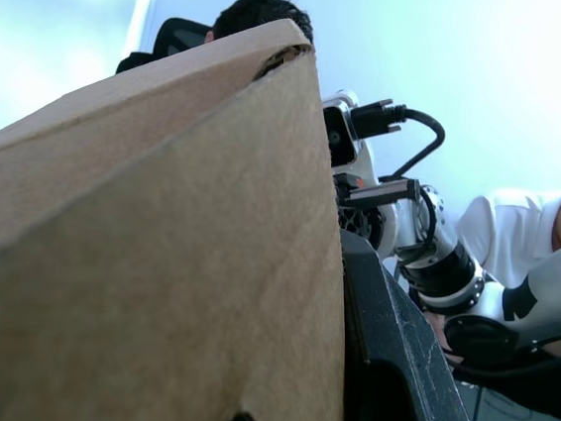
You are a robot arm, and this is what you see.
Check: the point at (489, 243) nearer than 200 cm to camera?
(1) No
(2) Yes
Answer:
2
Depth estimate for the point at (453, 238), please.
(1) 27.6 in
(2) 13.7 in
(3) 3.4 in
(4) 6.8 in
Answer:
2
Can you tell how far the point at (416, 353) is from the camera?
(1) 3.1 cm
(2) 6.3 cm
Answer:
2
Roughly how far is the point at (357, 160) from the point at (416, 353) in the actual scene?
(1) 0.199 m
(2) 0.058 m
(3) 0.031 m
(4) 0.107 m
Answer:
1
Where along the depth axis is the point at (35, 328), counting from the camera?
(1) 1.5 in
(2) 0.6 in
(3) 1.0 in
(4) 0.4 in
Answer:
1
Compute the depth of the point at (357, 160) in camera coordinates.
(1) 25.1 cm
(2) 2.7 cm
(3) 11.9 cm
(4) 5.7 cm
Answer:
1
